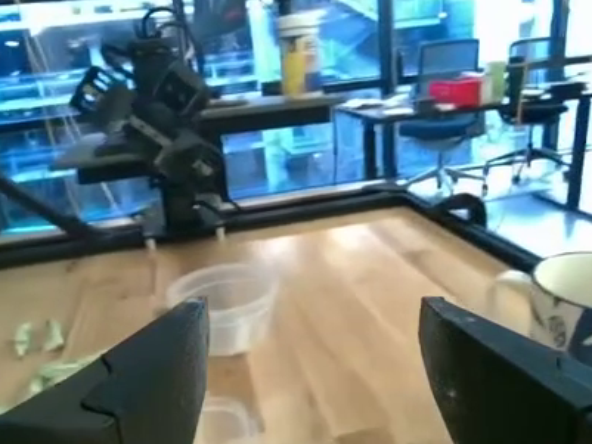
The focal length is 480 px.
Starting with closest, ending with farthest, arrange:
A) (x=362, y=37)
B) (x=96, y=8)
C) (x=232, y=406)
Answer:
(x=232, y=406) → (x=96, y=8) → (x=362, y=37)

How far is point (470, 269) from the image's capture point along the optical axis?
572 millimetres

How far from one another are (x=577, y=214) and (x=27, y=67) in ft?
12.36

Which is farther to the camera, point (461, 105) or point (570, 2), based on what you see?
point (570, 2)

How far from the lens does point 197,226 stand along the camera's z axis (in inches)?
29.72

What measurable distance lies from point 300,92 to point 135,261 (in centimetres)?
81.1

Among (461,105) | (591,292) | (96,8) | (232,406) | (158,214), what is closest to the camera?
(591,292)

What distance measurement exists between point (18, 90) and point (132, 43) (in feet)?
10.36

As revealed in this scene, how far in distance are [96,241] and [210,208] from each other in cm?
18.4

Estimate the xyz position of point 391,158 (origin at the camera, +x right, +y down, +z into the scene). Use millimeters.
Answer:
(636, -423, 3260)

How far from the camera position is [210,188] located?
2.519 ft

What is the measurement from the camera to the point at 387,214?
793mm

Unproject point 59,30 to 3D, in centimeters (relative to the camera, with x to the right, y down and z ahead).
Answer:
(-159.4, -129.2, 315.9)

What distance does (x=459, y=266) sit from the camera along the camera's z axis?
22.96 inches

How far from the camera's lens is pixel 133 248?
736 millimetres

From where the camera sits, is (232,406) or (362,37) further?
(362,37)

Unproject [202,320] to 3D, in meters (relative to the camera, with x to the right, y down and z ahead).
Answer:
(-0.019, 0.020, 0.097)

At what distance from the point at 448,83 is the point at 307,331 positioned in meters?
2.38

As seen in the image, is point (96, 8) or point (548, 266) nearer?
point (548, 266)

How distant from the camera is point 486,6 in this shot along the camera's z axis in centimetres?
350.1

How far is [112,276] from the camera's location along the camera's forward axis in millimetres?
632

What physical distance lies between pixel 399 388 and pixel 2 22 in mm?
3678

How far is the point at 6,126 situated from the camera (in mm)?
3195
